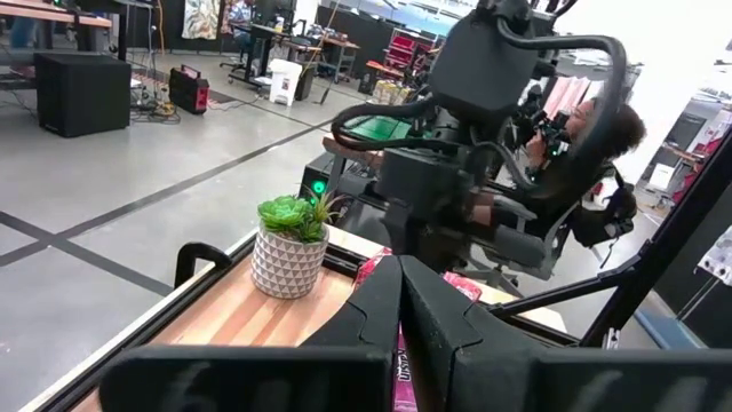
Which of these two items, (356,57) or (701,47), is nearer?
(701,47)

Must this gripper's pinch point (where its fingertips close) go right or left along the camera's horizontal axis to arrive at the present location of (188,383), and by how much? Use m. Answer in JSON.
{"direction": "left", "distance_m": 0.028}

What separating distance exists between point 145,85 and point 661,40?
5.96 metres

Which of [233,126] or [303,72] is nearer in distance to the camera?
[233,126]

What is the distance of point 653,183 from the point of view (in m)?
4.61

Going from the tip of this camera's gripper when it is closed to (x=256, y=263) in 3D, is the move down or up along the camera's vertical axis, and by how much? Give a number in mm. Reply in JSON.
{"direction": "down", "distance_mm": 83}

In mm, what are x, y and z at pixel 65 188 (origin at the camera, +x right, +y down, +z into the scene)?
(-2039, -141, 2469)

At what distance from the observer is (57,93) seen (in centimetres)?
292.2

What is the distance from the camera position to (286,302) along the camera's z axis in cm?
68.8

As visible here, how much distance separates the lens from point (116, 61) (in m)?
3.29

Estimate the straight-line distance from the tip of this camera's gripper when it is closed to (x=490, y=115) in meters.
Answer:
0.18

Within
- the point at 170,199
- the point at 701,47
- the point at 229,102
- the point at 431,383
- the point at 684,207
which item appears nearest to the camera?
the point at 431,383

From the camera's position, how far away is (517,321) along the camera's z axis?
789 millimetres

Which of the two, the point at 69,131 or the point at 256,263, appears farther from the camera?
the point at 69,131

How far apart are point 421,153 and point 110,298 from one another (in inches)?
80.12

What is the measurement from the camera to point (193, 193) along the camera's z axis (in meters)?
2.87

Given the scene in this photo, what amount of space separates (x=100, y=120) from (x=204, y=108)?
4.565 feet

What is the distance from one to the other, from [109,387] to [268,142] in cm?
456.2

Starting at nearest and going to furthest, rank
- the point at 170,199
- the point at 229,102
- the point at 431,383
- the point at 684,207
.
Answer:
the point at 431,383 → the point at 684,207 → the point at 170,199 → the point at 229,102

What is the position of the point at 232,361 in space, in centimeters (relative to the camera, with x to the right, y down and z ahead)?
(-1.3, 1.4, 3.5)

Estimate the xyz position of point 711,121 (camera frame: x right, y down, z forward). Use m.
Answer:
(3.999, -1.015, 4.265)

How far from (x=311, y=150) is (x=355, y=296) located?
4589mm

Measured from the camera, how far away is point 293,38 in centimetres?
549.8

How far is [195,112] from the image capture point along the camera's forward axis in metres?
4.52

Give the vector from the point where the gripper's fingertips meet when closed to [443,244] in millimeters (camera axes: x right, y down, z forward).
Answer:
(51, 9, 192)

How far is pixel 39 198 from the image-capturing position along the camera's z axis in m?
2.31

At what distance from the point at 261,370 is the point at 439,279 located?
0.06 m
